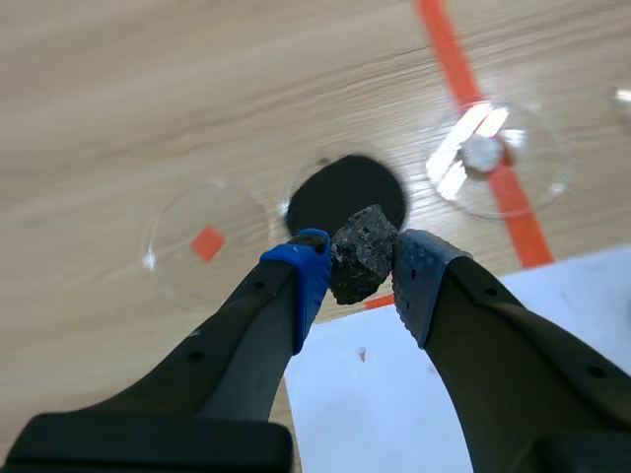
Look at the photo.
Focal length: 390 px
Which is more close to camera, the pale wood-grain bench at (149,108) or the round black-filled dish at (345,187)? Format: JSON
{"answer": "round black-filled dish"}
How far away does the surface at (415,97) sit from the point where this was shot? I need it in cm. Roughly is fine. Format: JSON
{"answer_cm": 28}
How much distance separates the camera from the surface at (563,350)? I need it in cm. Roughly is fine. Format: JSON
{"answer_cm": 8}
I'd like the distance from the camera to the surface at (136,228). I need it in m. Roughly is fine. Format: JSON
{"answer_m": 0.28}
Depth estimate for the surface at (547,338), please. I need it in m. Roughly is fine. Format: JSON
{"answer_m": 0.08}
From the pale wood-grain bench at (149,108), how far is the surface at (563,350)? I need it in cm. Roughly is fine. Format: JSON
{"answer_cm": 32}
